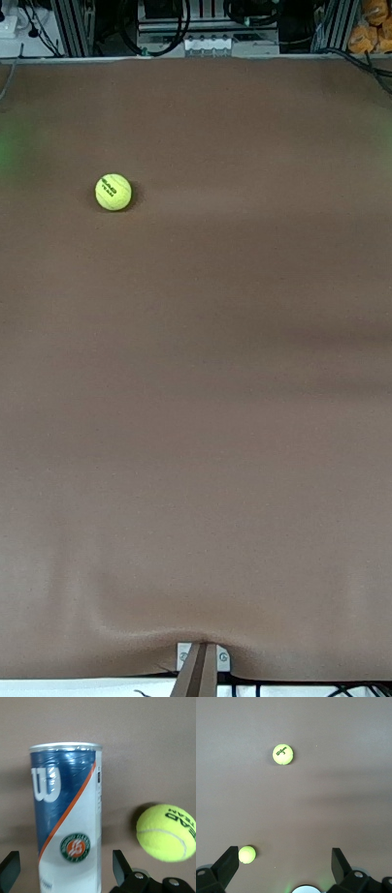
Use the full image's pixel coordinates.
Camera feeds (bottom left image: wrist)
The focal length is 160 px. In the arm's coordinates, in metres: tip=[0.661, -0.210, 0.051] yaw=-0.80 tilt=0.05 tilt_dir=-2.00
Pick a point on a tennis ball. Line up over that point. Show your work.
Tennis ball: pixel (167, 832)
Where the gripper would land: (66, 853)
Gap right in the image ≈ 0.106 m
Gap up in the image ≈ 0.020 m
Image right, in the arm's axes = (cos(yaw), sin(yaw)) = (cos(-0.80), sin(-0.80)) = (0.697, -0.717)
Image up, in the arm's axes = (-sin(yaw), cos(yaw)) = (0.717, 0.697)
Move = gap right × image right + gap up × image up = 0.106 × (0.697, -0.717) + 0.020 × (0.717, 0.697) = (0.088, -0.062) m
New position = tip + move = (0.661, -0.210) + (0.088, -0.062) = (0.749, -0.272) m
Length of the move = √(0.088² + (-0.062)²) = 0.108 m
Lined up already (within 0.02 m)? 0.108 ≥ 0.02, so no
